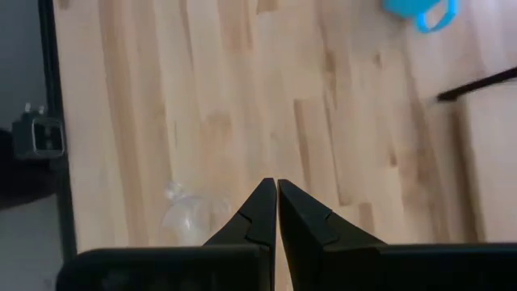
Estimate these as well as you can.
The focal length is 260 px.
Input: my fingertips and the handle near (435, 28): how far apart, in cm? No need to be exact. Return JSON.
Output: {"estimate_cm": 39}
